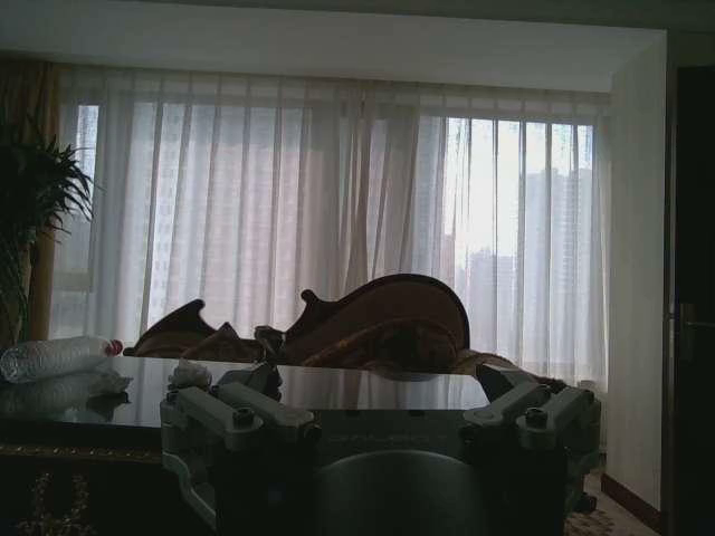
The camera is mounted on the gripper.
Input: Estimate the distance from the camera to the point at 133,270.
(A) 2.76 meters (B) 1.16 meters (C) 1.79 meters
Output: A
Input: At what distance from the camera does the point at 353,116 appear?
(A) 1.98 meters (B) 4.05 meters (C) 2.83 meters (D) 5.78 meters
Output: C
Input: How far does the bottle @ 56,357 lie from the point of view of this shot?
(A) 1.08 meters (B) 0.47 meters (C) 0.71 meters
Output: C
Input: Guess how far the point at 134,32 is from the lens.
(A) 3.72 meters (B) 0.80 meters (C) 2.23 meters (D) 1.34 meters
Output: C
Input: What is the distance between the camera and the point at 661,207?
(A) 1.92 meters (B) 1.17 meters
Output: A
Input: How far away does the point at 72,297 sit from the point where this was shot?
(A) 5.04 meters (B) 2.75 meters (C) 1.50 meters (D) 9.25 meters
Output: B
